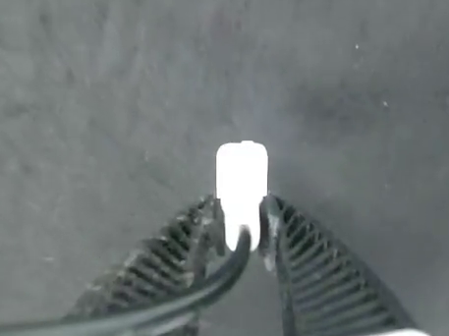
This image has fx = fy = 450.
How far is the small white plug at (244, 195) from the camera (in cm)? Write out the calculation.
Real size ≈ 1.5 cm
Opposite edges: (216, 195), (265, 196)
Size in the image = √((265 - 216)² + (196 - 195)²) = 49 px
Depth = focal length · real size / size in the image = 450 · 1.5 / 49 = 13.8 cm
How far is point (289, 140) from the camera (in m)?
0.176
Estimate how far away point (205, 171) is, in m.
0.178
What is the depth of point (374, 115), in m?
0.174
